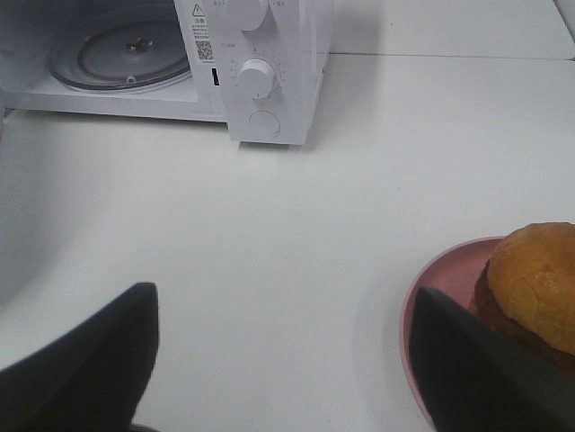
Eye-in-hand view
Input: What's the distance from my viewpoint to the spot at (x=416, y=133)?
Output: About 55 centimetres
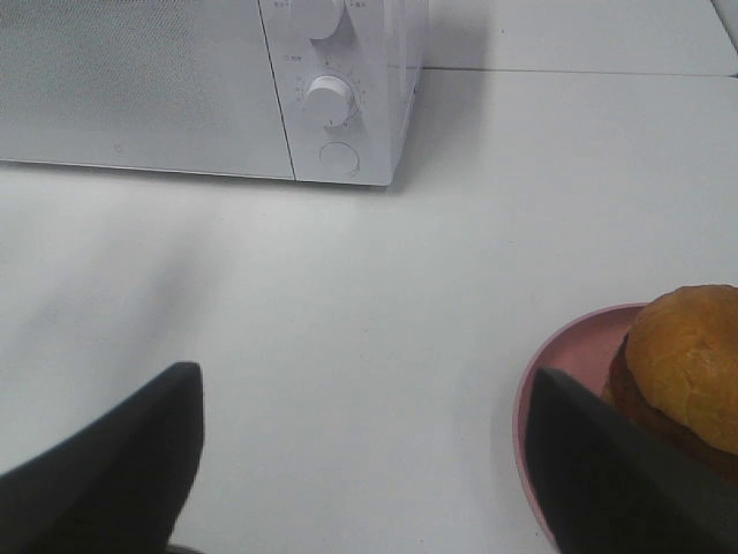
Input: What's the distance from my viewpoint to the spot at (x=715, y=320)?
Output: About 28 centimetres
